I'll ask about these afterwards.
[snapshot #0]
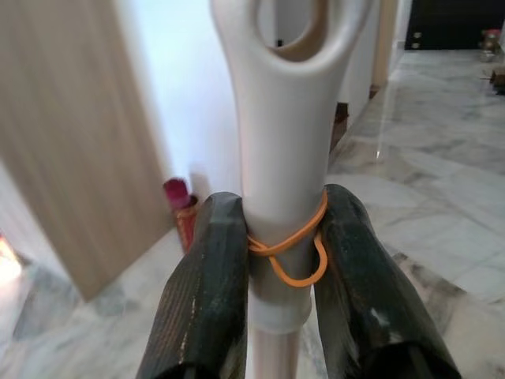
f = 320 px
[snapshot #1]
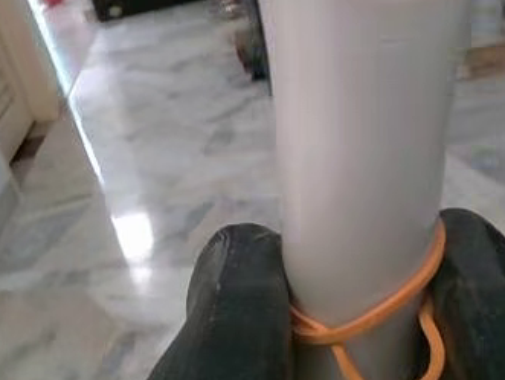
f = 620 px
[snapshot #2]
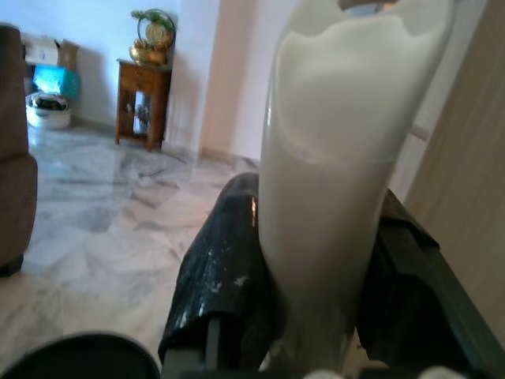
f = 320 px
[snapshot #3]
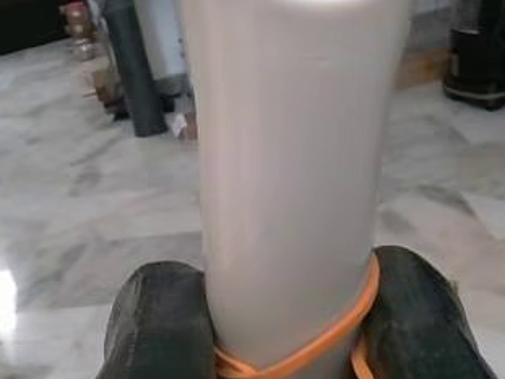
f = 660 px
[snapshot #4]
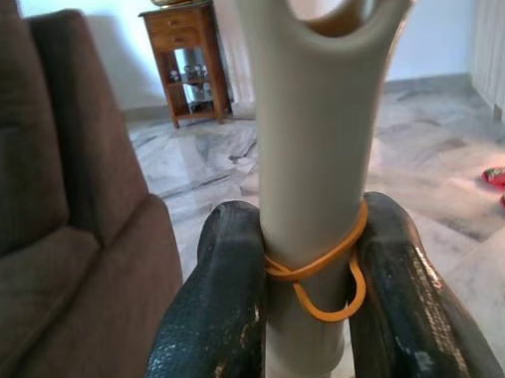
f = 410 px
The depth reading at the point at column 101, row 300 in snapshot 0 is 105 cm.
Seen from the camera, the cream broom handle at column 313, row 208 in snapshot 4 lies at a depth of 7 cm.
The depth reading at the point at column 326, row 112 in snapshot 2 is 9 cm.
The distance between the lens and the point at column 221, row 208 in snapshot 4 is 9 cm.
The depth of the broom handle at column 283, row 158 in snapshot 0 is 7 cm.
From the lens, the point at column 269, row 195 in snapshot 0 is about 7 cm away.
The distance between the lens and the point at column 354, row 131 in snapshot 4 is 6 cm.
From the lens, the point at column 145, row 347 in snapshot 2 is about 91 cm away.
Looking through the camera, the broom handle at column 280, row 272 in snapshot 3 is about 7 cm away.
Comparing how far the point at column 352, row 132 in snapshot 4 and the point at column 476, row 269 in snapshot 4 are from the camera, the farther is the point at column 476, row 269 in snapshot 4.
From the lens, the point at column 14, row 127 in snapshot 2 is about 89 cm away.
